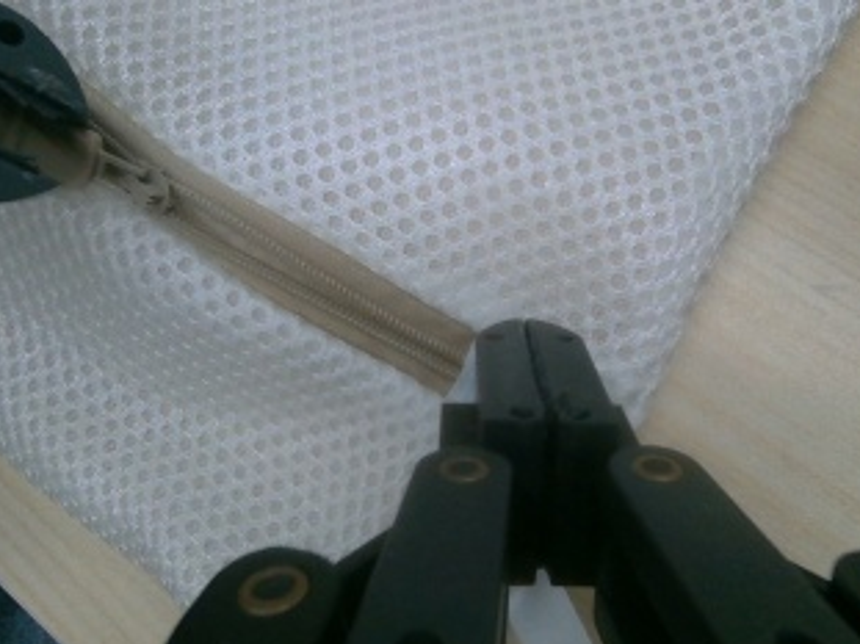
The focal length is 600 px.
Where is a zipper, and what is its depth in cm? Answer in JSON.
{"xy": [300, 272], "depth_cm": 11.3}
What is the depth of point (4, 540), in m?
0.128
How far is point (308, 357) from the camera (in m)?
0.112
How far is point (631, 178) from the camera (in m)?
0.108
